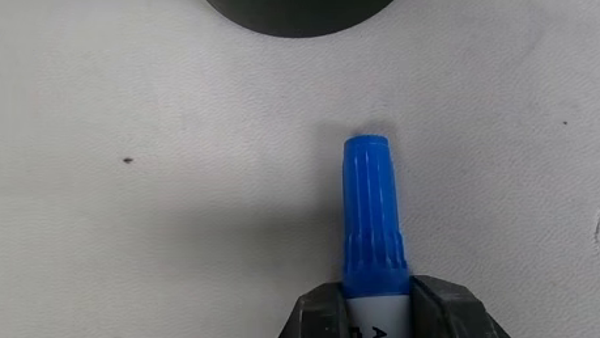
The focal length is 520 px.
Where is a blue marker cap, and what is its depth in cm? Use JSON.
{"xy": [375, 270], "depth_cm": 9.6}
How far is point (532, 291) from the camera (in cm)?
10.4
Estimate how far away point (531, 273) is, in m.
0.104
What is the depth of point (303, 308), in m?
0.086
